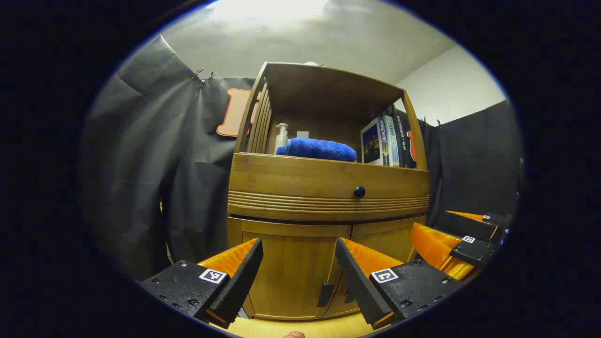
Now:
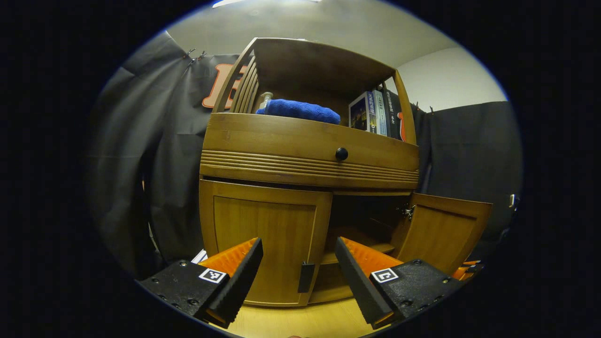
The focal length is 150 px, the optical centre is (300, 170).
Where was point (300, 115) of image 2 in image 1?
[320, 155]
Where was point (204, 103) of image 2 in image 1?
[219, 131]
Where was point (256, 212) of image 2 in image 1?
[283, 245]
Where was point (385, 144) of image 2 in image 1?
[398, 176]
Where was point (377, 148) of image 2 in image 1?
[391, 180]
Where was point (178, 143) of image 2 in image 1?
[195, 171]
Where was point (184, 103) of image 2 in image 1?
[199, 130]
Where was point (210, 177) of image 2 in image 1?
[239, 216]
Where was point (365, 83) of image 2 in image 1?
[375, 106]
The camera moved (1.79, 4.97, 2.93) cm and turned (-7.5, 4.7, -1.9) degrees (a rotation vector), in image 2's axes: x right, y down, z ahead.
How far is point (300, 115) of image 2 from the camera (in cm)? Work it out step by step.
Same point in image 1: (320, 155)
Lens distortion: too large to triangulate
Depth by eye ≈ 30.5 cm
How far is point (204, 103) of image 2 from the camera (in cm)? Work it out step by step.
Same point in image 1: (219, 131)
Lens distortion: too large to triangulate
Depth by eye ≈ 56.7 cm
